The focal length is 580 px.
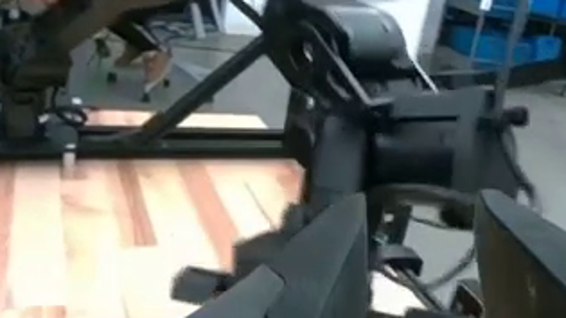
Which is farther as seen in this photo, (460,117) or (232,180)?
(232,180)

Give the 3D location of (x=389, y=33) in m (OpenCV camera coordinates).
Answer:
(0.070, -0.083, 0.372)

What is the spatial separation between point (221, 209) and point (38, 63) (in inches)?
10.45

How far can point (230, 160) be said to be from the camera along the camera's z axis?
0.865m

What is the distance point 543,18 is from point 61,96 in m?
5.225

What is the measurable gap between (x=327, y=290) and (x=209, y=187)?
0.712 meters

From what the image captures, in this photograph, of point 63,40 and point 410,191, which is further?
point 63,40

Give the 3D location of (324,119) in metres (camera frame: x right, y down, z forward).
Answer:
(0.026, -0.024, 0.357)

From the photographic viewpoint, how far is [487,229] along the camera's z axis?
93 mm

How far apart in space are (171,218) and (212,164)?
0.555ft

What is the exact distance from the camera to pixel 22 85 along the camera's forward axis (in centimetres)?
73.0

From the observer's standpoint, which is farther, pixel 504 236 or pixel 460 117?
pixel 460 117

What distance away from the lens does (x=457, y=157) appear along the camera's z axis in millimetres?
298

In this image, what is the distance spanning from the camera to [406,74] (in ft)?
1.228

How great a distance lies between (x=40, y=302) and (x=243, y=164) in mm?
378

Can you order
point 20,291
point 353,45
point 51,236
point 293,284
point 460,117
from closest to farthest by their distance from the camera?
1. point 293,284
2. point 460,117
3. point 353,45
4. point 20,291
5. point 51,236

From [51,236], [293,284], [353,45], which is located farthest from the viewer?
[51,236]

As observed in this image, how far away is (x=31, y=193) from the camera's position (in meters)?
0.697

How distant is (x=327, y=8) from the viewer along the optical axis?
353 mm

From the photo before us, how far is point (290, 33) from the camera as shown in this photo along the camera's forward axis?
0.366 meters

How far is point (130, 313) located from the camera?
52.5 centimetres

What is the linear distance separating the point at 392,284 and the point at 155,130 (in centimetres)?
39.8

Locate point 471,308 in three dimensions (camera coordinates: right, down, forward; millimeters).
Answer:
(172, 136, 519)
